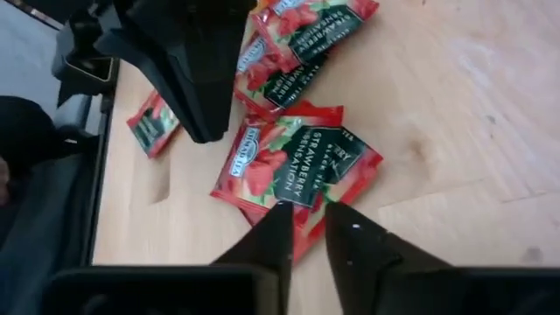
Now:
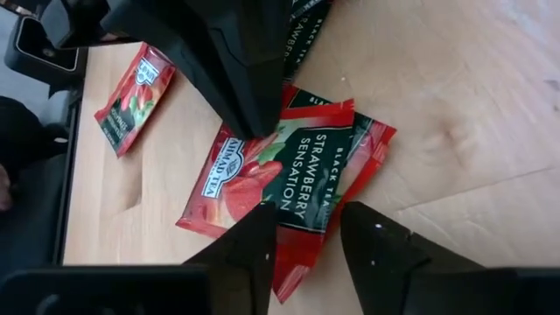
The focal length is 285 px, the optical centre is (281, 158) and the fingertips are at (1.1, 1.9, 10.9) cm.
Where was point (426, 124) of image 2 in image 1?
[402, 143]
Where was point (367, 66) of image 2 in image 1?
[361, 97]
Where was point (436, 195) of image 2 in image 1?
[407, 196]
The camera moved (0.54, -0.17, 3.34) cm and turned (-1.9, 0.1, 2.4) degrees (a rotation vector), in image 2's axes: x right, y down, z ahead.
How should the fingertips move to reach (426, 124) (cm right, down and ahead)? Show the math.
Same point in image 1: (402, 143)
Lens distortion: small
Without the rotation = (402, 143) rotated by (1.9, -0.1, -2.4) degrees = (401, 128)
Parallax in x = 401 - 426 = -25 px
Pixels from centre = 401 - 281 = 120 px
Depth = (focal length × move right - pixels from centre × move ahead) / parallax = (285 × 0.54 - 120 × 3.34) / (-25) = (153.9 - 400.8) / (-25) = -246.9 / (-25) = 9.9 cm
Right of the camera = (x - centre x) × depth / focal length = (426 - 281) × 9.9 / 285 = 5.0 cm
Down from the camera = (y - centre y) × depth / focal length = (124 - 158) × 9.9 / 285 = -1.2 cm
Offset = (right, down, depth) - fingertips = (5.0, -1.2, 9.9) - (1.1, 1.9, 10.9) = (3.9, -3.1, -1.0) cm
Between the fingers? no
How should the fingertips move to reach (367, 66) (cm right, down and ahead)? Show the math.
Same point in image 1: (361, 97)
Lens distortion: small, but the point shifts too little to triangulate reliably
Depth by eye ≈ 12.0 cm
Right of the camera = (x - centre x) × depth / focal length = (367 - 281) × 12.0 / 285 = 3.6 cm
Down from the camera = (y - centre y) × depth / focal length = (66 - 158) × 12.0 / 285 = -3.9 cm
Offset = (right, down, depth) - fingertips = (3.6, -3.9, 12.0) - (1.1, 1.9, 10.9) = (2.5, -5.8, 1.1) cm
Between the fingers? no
